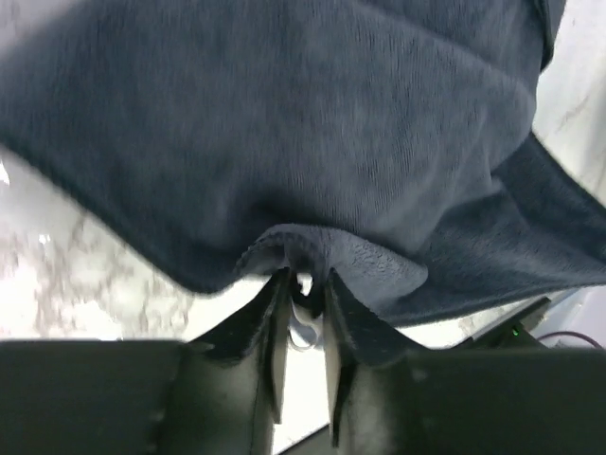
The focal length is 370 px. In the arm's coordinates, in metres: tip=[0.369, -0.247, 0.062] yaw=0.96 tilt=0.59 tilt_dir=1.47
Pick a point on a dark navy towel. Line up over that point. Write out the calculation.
Dark navy towel: at (242, 136)
Where the gripper would land: (304, 275)
Error right in the image ≈ -0.010 m
Error up in the image ≈ 0.051 m
Image right, in the arm's axes = (cos(yaw), sin(yaw)) = (cos(0.96), sin(0.96)) = (0.574, 0.819)
Image up, in the arm's axes = (-sin(yaw), cos(yaw)) = (-0.819, 0.574)
Move = error right × image right + error up × image up = -0.010 × (0.574, 0.819) + 0.051 × (-0.819, 0.574) = (-0.048, 0.021) m
New position = tip + move = (0.369, -0.247) + (-0.048, 0.021) = (0.321, -0.226) m
Distance to move = √((-0.048)² + 0.021²) = 0.052 m
Lined up before moving (within 0.02 m)? 0.052 ≥ 0.02, so no
